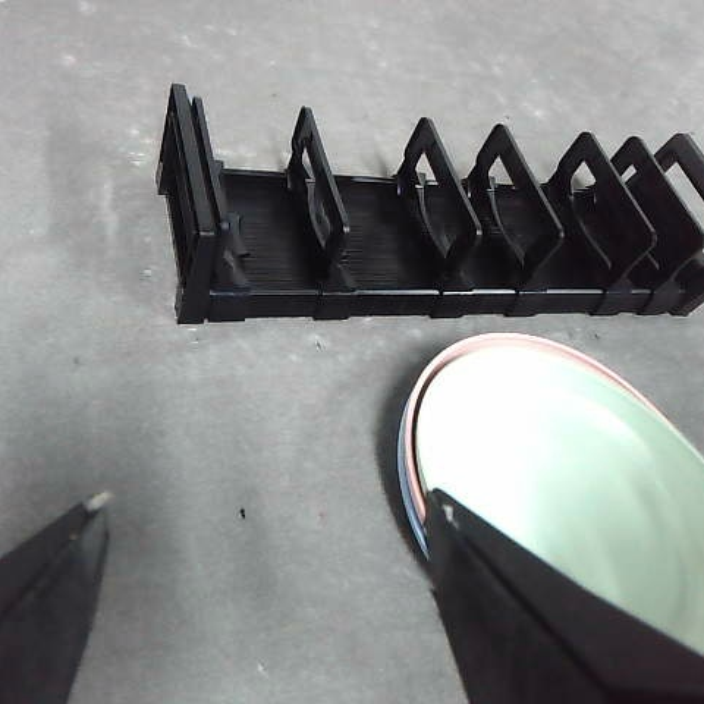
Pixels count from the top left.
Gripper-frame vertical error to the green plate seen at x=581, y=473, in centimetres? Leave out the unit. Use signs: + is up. -14.0
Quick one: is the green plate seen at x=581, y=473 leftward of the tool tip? Nope
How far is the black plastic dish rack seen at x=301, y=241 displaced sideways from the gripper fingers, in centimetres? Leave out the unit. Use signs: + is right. 2.2
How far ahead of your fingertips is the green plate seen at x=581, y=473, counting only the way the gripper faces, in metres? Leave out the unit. 0.251
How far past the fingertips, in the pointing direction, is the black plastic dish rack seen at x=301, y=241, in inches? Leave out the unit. 13.4
